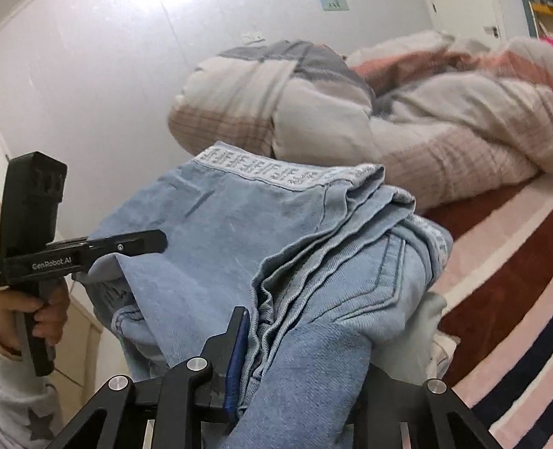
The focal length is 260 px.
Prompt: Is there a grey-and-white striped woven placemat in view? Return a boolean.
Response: False

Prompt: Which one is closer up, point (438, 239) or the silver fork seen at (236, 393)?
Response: I'd need a view that shows the silver fork, and this one doesn't.

Prompt: If I drew a straight line from point (469, 113) to the pants seen at (238, 233), how long would it be, in cm?
Response: It's about 45.7 centimetres.

